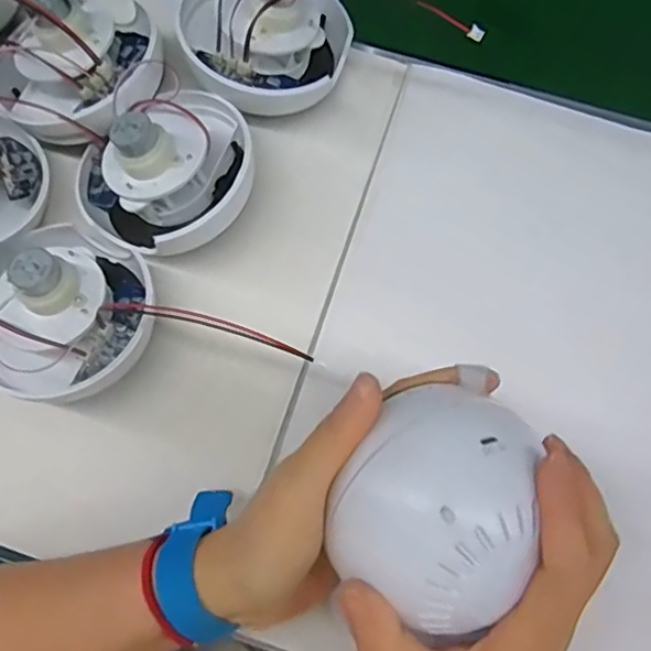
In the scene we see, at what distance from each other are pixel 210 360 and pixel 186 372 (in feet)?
0.052

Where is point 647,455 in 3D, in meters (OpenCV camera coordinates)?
(0.214, 0.087, 0.417)

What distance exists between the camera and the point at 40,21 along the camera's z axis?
35.6 cm

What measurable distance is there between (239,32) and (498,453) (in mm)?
280

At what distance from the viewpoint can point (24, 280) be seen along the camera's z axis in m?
0.320

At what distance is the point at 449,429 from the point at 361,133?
23.5 cm

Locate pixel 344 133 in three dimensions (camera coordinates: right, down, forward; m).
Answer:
(0.012, -0.124, 0.412)

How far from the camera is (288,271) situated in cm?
39.3

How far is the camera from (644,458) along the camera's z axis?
417 mm

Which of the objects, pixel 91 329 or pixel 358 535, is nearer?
pixel 358 535

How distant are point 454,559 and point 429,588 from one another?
17 millimetres

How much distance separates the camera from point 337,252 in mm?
400

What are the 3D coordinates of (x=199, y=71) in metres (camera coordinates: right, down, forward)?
(-0.076, -0.153, 0.381)

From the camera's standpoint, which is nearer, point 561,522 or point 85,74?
point 561,522

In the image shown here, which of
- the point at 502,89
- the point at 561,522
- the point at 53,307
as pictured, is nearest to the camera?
the point at 561,522

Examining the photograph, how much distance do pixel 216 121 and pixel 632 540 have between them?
373 mm

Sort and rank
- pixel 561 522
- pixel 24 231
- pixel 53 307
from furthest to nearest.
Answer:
pixel 24 231 > pixel 53 307 > pixel 561 522

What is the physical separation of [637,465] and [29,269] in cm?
39.3

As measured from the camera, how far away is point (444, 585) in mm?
240

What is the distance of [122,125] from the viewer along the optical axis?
1.110 feet

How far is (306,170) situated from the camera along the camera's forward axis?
398mm

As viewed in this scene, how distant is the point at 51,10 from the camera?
1.160ft

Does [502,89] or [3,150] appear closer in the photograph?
[3,150]
